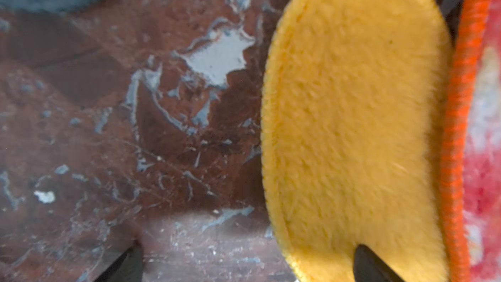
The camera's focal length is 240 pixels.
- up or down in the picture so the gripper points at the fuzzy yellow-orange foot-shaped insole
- Up
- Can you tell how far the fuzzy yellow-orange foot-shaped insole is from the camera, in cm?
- 7.5 centimetres
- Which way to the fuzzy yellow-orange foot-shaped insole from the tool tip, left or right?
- Right
